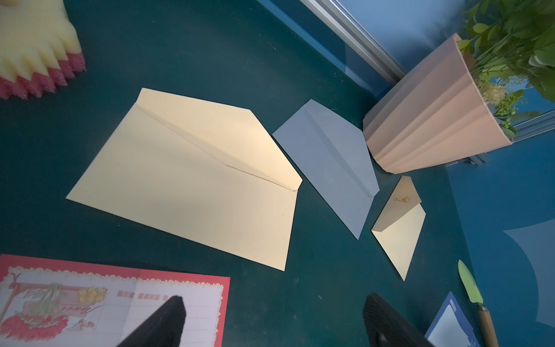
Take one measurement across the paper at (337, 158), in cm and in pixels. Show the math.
Actual span ≈ 21.2 cm
Opposite edges: (298, 110), (372, 201)
Span in pixels = √((372 - 298)² + (201 - 110)²) = 117 px
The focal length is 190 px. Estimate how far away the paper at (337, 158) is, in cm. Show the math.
Depth = focal length × actual span / span in pixels = 190 × 21.2 / 117 = 34.4 cm
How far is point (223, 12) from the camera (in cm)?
31.4
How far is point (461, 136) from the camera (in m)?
0.300
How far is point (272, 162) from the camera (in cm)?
26.6
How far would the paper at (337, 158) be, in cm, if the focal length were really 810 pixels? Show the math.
Depth = focal length × actual span / span in pixels = 810 × 21.2 / 117 = 146.8 cm
